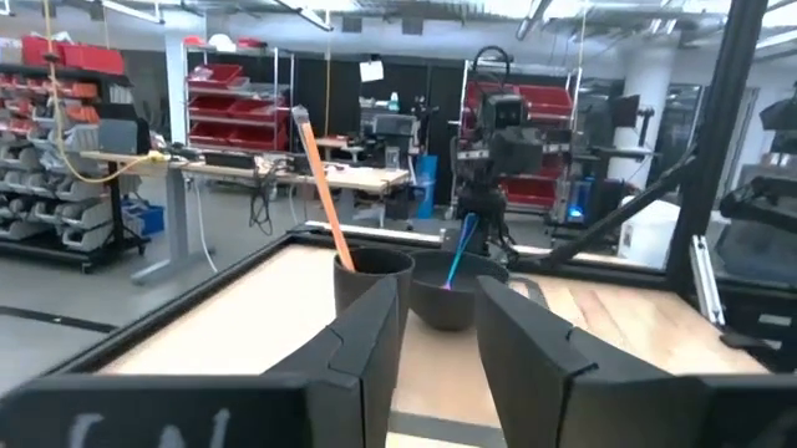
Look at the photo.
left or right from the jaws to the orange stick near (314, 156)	left
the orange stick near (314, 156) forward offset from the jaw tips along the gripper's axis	20.4 centimeters
